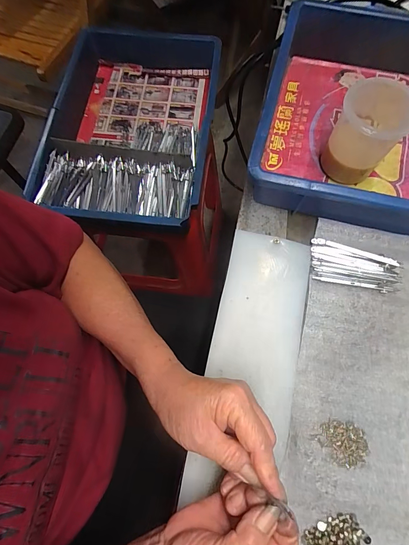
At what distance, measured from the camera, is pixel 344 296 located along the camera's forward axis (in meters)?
0.356

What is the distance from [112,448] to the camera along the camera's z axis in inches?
13.38

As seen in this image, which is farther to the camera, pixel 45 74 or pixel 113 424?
pixel 45 74

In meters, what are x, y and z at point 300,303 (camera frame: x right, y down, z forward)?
(0.109, 0.035, 0.353)

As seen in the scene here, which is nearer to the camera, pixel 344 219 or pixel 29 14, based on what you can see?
pixel 344 219

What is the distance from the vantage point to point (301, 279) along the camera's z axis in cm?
36.1

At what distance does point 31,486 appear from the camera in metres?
0.234

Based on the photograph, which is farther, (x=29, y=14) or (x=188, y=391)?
(x=29, y=14)

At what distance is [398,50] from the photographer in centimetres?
41.0

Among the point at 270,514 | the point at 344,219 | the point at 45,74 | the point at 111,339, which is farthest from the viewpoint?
the point at 45,74

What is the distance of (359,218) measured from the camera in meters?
0.362

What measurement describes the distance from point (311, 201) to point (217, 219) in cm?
70.2

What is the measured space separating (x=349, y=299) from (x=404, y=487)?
0.611ft

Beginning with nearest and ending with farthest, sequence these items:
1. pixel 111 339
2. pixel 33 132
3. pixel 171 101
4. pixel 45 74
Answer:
1. pixel 111 339
2. pixel 171 101
3. pixel 45 74
4. pixel 33 132

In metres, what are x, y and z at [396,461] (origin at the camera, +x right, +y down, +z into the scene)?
(0.189, 0.186, 0.307)

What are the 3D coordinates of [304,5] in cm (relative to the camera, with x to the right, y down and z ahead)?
(12.4, -33.3, 38.8)

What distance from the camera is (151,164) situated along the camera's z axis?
0.494 meters

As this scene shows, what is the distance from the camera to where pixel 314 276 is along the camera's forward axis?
1.193ft

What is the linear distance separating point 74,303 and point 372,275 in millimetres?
321

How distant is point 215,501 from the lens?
0.857 feet

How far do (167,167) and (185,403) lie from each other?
0.368m

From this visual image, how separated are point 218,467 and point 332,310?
20.2 cm

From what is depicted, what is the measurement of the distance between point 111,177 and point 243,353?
353 mm
